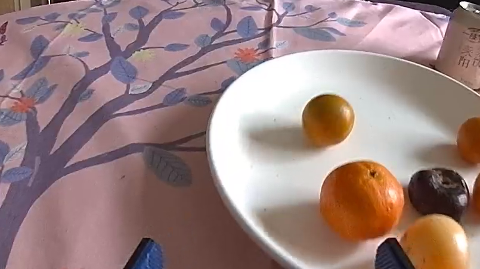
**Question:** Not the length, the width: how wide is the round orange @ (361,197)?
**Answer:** Something like 4.4 centimeters.

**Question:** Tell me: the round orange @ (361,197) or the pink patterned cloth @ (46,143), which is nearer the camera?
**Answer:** It's the round orange.

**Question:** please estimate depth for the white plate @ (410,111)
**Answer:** 31.2 centimeters.

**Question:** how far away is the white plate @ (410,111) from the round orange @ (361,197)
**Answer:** About 16.5 centimeters, straight-line.

